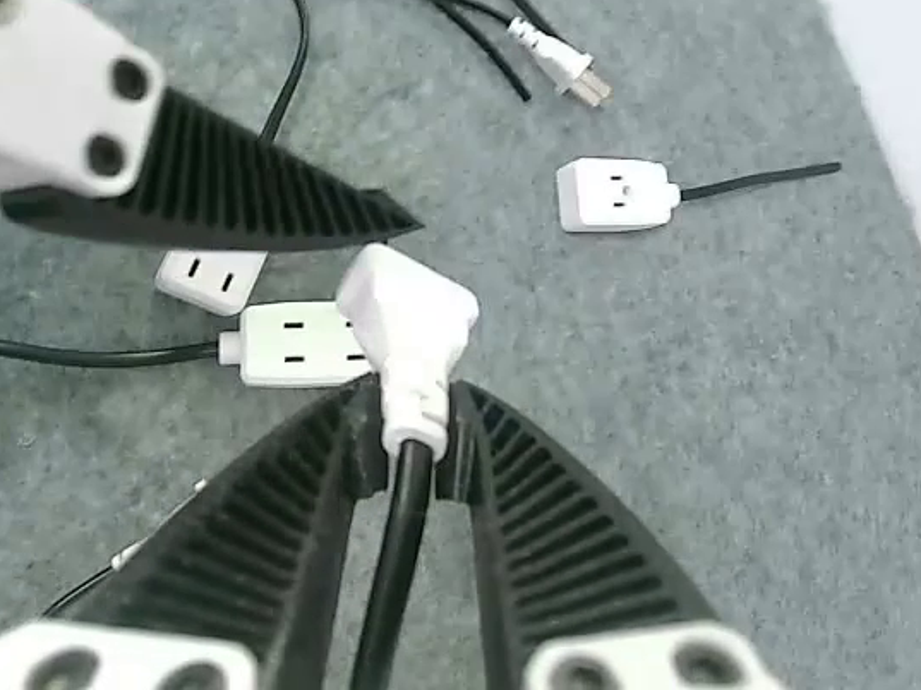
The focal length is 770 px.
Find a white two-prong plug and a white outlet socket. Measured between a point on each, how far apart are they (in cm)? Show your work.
White two-prong plug: pixel (410, 316), depth ≈ 13.3 cm
White outlet socket: pixel (295, 344), depth ≈ 27.0 cm
Gap across the image ≈ 5.3 cm
Depth gap = 27.0 - 13.3 = 13.7 cm
Total distance = sqrt(gap across the image^2 + depth gap^2) = sqrt(5.3^2 + 13.7^2) = 14.7 cm
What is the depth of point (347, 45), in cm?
31.6
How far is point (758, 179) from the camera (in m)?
0.39
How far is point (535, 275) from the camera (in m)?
0.34
